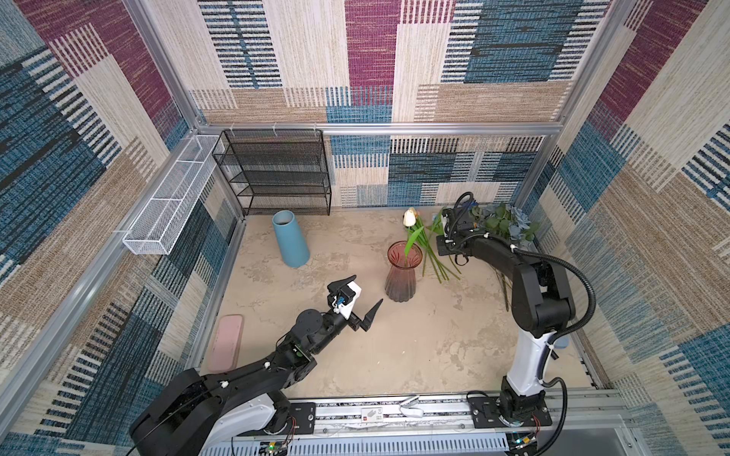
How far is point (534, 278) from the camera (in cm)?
53.7
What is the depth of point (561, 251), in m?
1.011
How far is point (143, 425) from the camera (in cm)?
42.3
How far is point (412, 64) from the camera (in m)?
0.836
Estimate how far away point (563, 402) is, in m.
0.738
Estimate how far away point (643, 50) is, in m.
0.699
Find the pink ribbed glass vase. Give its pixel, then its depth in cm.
(401, 287), 102.2 cm
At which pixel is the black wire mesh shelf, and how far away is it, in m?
(270, 171), 1.124 m
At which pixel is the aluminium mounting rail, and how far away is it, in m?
(594, 415), 0.758 m
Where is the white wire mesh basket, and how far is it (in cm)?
(151, 232), 70.7 cm
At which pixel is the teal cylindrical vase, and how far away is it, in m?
(293, 247), 0.974 m
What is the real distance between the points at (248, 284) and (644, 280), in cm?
113.7
